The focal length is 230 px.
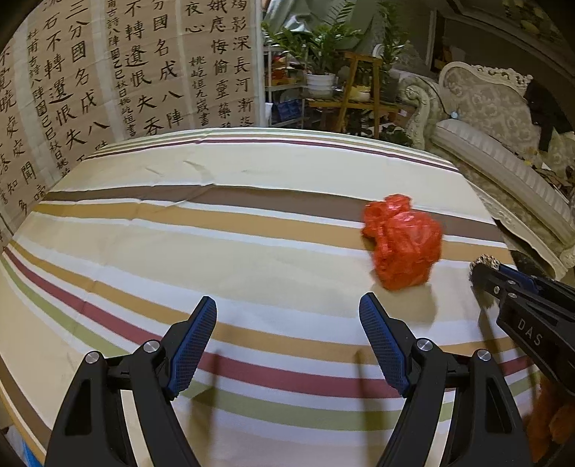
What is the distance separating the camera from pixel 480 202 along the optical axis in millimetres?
229

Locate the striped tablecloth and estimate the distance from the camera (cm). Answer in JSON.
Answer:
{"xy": [210, 259], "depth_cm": 16.5}

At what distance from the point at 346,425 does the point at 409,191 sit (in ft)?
0.768

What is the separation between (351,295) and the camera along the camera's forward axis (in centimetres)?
14.5

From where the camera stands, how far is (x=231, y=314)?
135mm

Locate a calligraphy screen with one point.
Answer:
[98, 72]

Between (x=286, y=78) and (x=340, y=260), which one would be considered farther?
(x=286, y=78)

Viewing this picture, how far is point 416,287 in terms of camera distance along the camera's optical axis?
0.147 metres

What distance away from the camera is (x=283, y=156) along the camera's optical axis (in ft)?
0.910

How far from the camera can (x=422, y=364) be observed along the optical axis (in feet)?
0.195

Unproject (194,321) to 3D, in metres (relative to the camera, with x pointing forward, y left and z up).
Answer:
(0.089, 0.041, -0.038)

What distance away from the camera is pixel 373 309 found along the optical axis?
95 millimetres

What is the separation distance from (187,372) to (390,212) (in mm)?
157

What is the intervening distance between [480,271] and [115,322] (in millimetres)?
281

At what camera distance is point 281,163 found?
263 mm

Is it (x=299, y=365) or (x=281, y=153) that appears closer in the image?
(x=299, y=365)

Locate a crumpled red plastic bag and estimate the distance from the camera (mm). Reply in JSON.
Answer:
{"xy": [402, 247], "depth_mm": 128}

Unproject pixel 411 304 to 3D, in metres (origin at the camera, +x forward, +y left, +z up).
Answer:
(0.138, -0.087, -0.049)

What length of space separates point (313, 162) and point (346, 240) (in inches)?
5.02

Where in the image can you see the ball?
(486, 262)

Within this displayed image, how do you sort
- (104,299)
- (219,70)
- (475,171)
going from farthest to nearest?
(475,171)
(219,70)
(104,299)
